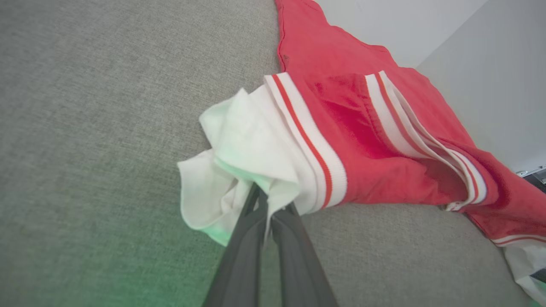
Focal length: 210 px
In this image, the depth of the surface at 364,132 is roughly 5.6 inches.
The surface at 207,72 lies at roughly 5.7 inches from the camera.
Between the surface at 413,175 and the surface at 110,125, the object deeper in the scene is the surface at 413,175.
